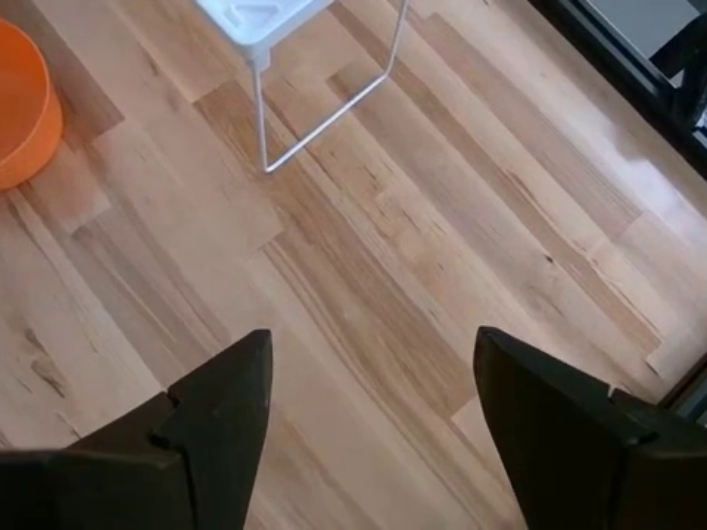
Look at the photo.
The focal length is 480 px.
1. Give me the direct distance from the surface at (67, 351) to the surface at (159, 66).
21.4 centimeters.
2. I'd like the distance from the camera to the surface at (364, 346).
32.2 centimeters.
3. Camera distance of the surface at (413, 52)?
37.8 centimeters.
4. When you look at this photo, can you tell me which of the two, the surface at (569, 446) or the surface at (697, 90), is positioned farther away from the camera that took it?
The surface at (697, 90).
5. Depth of the surface at (323, 208) from the viewer?
34.1 centimeters.
